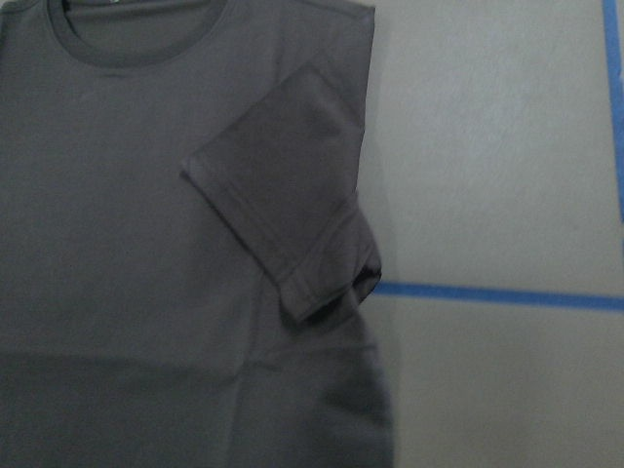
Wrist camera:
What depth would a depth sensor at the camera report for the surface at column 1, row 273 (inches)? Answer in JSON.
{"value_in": 14.7}
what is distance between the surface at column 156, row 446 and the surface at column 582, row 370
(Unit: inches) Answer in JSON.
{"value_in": 11.3}
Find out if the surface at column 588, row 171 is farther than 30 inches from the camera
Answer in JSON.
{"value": false}
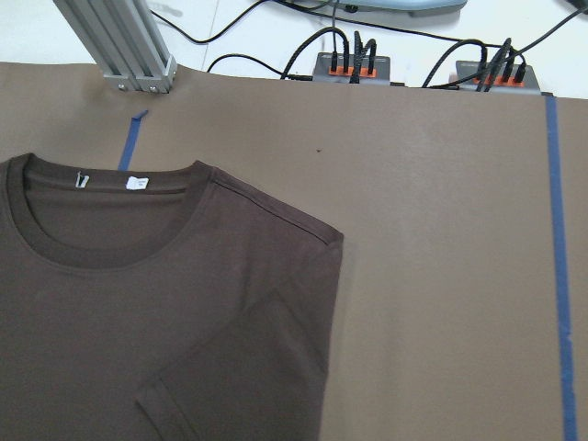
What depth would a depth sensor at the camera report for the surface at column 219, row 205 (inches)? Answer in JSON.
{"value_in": 15.4}
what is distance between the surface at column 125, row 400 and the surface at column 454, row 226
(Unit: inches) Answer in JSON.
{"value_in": 12.2}
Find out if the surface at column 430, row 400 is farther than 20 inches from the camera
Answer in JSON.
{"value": false}
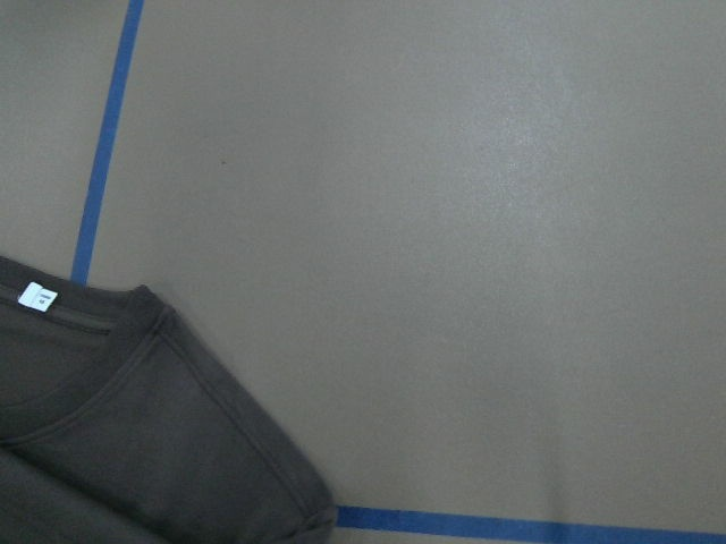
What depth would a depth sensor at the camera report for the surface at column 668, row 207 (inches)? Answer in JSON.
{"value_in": 11.4}
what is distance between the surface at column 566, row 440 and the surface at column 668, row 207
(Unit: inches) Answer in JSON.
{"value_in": 5.5}
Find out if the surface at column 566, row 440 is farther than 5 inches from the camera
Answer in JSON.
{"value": true}
